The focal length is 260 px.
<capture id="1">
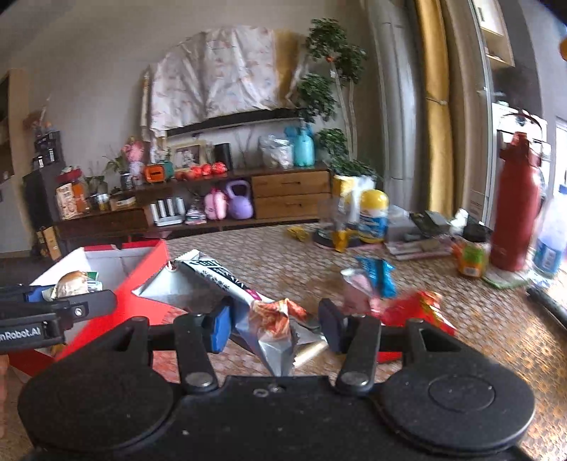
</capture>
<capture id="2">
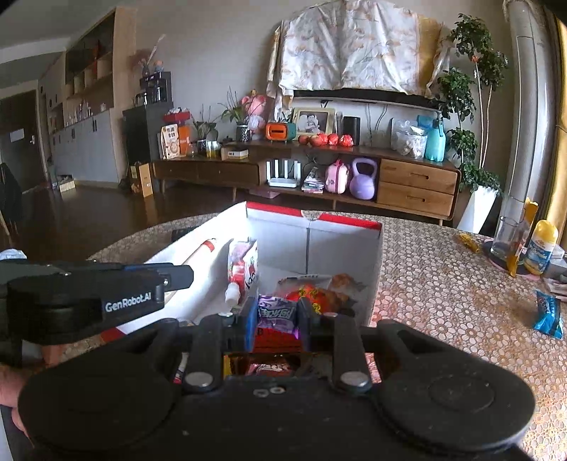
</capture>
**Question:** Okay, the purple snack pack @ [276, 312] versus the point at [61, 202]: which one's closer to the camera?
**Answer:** the purple snack pack @ [276, 312]

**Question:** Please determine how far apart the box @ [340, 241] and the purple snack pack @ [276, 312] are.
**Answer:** 0.25m

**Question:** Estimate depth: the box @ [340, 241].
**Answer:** 0.36m

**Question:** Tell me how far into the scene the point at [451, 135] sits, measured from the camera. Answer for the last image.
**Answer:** 1.34m

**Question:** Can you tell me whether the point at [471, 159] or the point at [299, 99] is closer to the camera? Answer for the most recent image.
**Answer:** the point at [471, 159]

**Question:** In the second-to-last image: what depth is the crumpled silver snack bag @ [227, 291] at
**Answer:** 0.14m

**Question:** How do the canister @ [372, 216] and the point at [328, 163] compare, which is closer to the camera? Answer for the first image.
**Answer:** the canister @ [372, 216]

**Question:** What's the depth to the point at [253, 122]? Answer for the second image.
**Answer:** 1.91m

